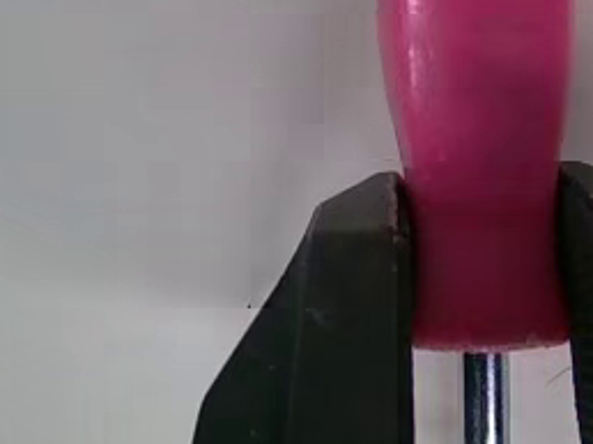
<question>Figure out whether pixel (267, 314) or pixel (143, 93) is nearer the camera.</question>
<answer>pixel (267, 314)</answer>
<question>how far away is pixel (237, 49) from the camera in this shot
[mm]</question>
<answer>106</answer>
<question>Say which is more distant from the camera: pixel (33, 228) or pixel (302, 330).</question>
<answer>pixel (33, 228)</answer>
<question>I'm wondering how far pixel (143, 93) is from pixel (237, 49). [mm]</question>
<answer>13</answer>
